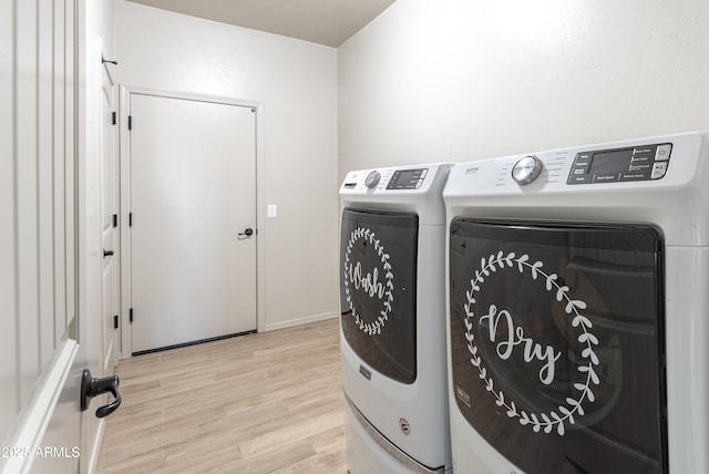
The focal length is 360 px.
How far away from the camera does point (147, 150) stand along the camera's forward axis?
115 inches

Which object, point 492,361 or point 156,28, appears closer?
point 492,361

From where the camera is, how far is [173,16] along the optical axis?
2.96 meters

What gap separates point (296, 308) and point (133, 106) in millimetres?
2262

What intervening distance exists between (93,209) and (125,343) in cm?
171

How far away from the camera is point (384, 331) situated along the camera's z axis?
118 cm

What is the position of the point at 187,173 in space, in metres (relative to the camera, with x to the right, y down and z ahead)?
(-1.42, -0.54, 3.08)

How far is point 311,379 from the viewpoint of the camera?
103 inches

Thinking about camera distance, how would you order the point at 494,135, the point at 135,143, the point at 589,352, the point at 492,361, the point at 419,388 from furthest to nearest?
1. the point at 135,143
2. the point at 494,135
3. the point at 419,388
4. the point at 492,361
5. the point at 589,352

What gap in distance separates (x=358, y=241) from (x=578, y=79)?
1.32 m

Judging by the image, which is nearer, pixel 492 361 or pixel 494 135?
pixel 492 361

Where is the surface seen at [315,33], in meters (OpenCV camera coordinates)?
(-0.37, -1.90, 3.38)

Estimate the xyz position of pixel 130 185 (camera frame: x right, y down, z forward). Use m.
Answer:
(-1.78, -0.41, 2.88)

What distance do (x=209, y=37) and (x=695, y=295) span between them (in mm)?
3592

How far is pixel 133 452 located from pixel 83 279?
5.42 ft

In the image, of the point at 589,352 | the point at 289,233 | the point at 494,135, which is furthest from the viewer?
the point at 289,233

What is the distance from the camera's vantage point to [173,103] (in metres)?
2.99

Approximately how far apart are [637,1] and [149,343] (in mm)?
3748

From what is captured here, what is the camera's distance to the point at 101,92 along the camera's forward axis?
6.63 ft

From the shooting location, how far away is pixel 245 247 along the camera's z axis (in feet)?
11.1

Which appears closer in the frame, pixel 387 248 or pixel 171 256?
pixel 387 248

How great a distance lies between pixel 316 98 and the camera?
366 cm

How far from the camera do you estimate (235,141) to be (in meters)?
3.27
